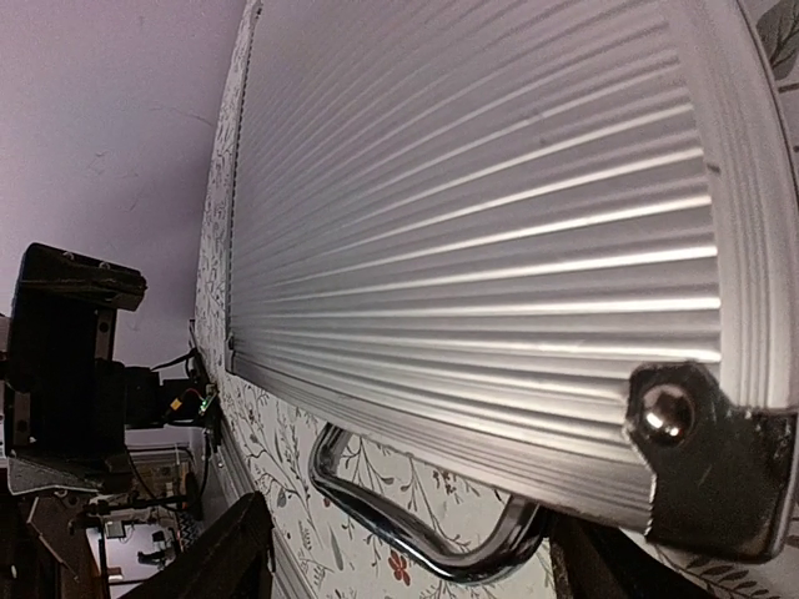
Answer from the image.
What is the separation between the fingertips and the handle? Round it.
~3 centimetres
